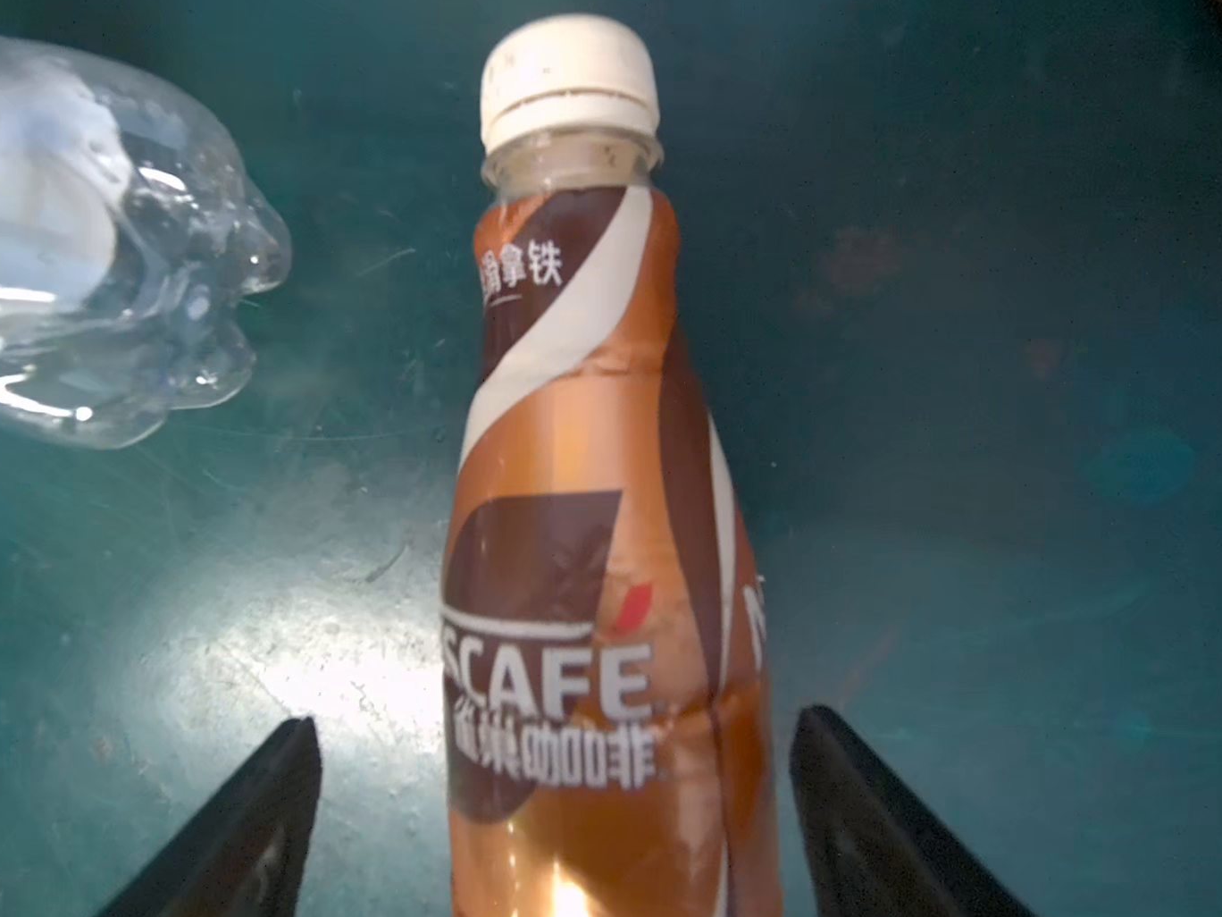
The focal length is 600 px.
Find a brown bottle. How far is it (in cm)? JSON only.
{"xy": [611, 764], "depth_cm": 8.2}
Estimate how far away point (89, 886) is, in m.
0.169
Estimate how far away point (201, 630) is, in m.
0.155
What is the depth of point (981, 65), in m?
0.118
